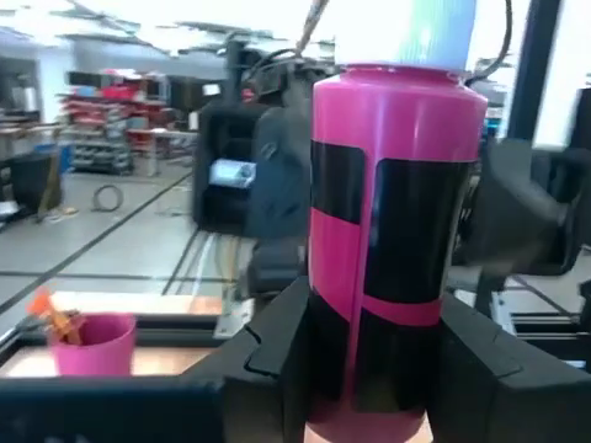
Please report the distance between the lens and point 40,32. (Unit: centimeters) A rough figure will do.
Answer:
453
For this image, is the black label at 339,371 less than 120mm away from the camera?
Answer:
yes
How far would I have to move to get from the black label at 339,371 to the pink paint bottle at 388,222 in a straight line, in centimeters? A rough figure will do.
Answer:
3
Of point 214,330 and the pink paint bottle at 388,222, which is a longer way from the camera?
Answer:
point 214,330
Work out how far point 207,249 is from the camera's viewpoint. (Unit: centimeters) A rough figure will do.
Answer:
341
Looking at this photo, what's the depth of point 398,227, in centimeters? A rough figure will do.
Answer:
7
